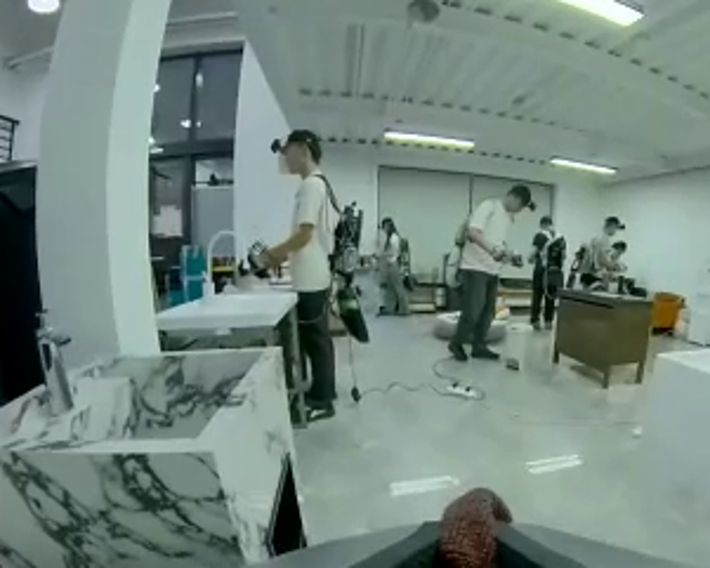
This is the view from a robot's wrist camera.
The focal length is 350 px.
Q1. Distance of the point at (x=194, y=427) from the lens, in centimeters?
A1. 78.3 cm

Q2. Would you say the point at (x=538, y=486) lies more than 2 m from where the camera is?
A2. no

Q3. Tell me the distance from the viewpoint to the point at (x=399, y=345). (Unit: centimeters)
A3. 381.2 cm

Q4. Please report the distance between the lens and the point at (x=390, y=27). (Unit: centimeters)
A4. 247.4 cm

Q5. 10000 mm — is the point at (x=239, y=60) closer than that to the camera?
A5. yes

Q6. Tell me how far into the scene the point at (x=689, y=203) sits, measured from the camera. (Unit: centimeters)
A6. 364.4 cm

